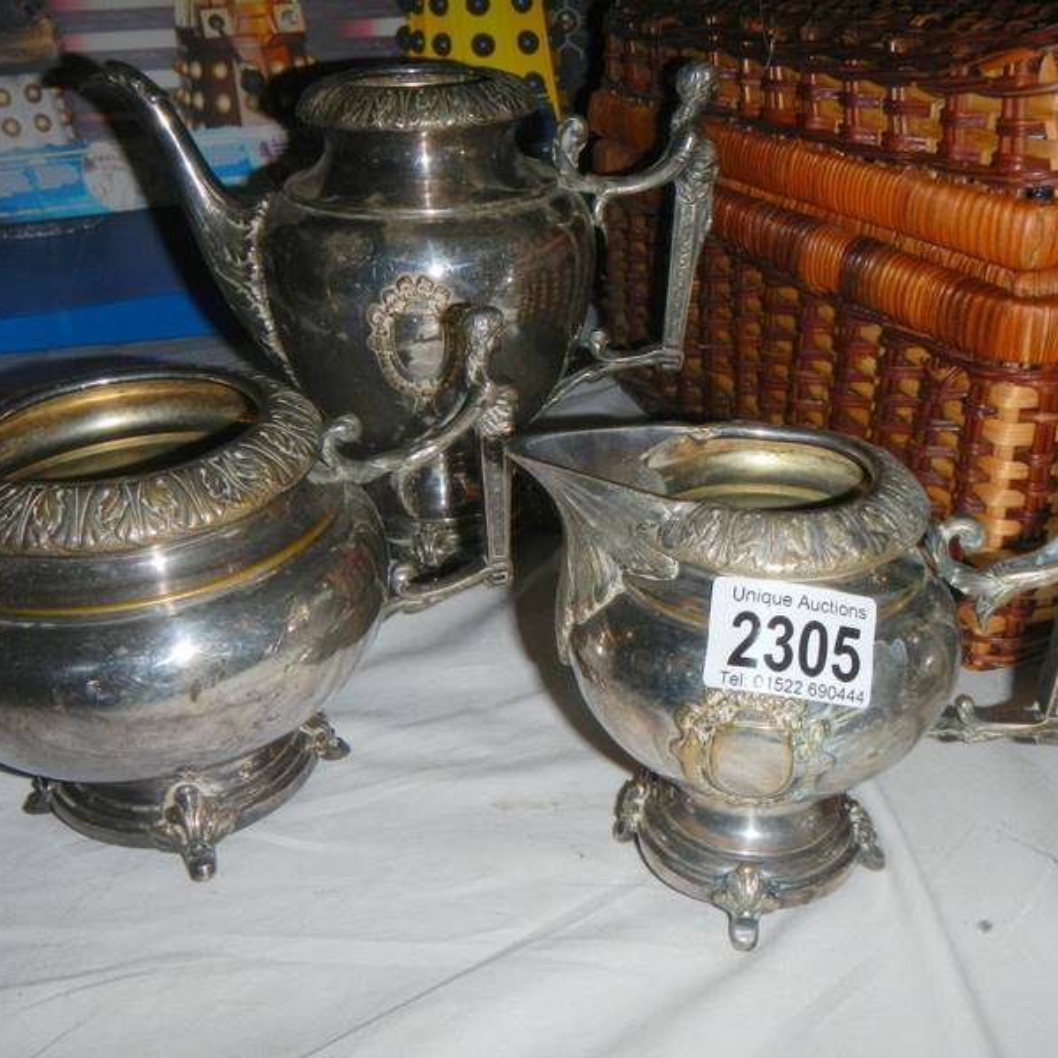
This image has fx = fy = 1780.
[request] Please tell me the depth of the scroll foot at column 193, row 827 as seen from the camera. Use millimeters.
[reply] It's about 441 millimeters away.
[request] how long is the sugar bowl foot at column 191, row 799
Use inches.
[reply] Maybe 3.3 inches.
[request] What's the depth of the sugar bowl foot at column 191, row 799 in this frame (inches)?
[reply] It's 17.4 inches away.
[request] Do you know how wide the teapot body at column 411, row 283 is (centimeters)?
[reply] About 9.1 centimeters across.
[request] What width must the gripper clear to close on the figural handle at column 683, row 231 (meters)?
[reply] It's about 0.046 meters across.
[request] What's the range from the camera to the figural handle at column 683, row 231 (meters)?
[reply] 0.544 meters or so.
